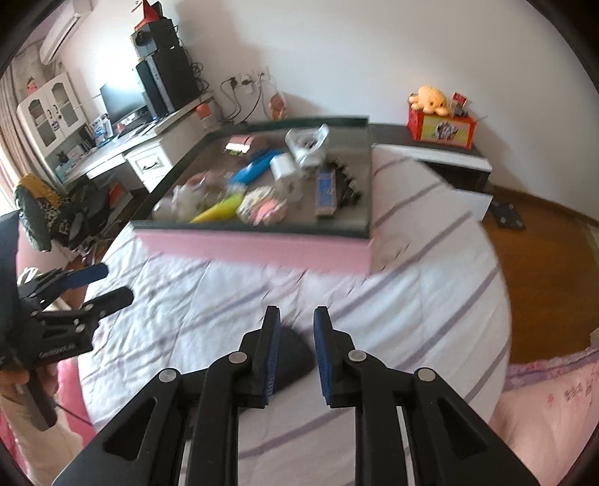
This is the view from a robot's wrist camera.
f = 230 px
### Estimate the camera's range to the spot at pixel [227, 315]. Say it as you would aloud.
twenty centimetres

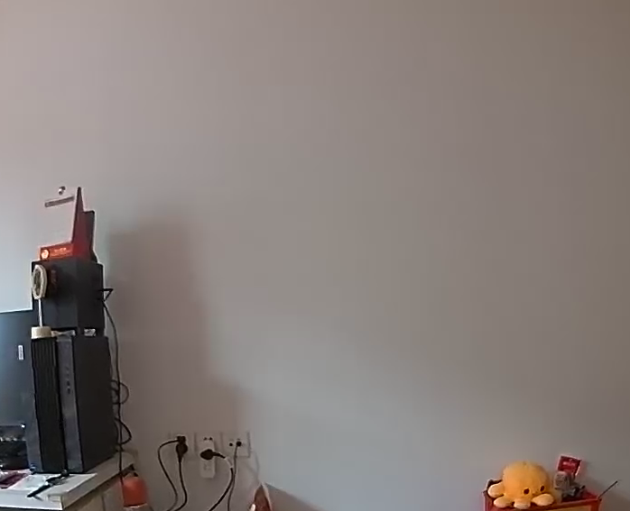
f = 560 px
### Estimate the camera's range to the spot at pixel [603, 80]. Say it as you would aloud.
one hundred eighty-four centimetres

